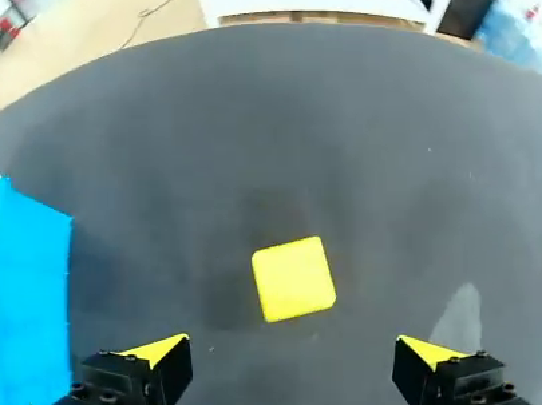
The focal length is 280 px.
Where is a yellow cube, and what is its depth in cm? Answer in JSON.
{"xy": [292, 272], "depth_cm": 12.0}
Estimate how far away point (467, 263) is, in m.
0.151
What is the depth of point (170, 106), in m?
0.171
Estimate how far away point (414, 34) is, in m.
0.192
